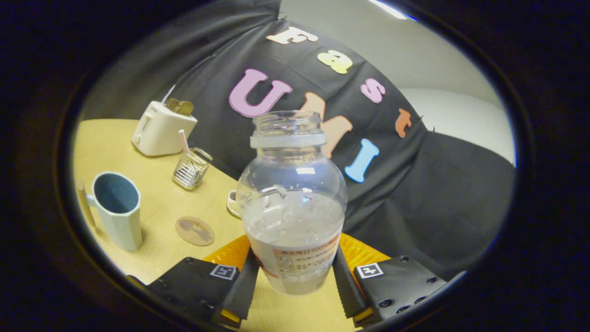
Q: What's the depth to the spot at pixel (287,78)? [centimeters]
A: 71 cm
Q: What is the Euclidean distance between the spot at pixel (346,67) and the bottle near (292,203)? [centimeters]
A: 117 cm
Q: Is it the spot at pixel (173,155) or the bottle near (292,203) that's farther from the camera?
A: the spot at pixel (173,155)
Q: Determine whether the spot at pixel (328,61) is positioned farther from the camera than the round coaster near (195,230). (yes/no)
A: yes
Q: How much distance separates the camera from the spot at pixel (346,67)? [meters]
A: 0.78 m
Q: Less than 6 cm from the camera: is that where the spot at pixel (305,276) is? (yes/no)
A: no
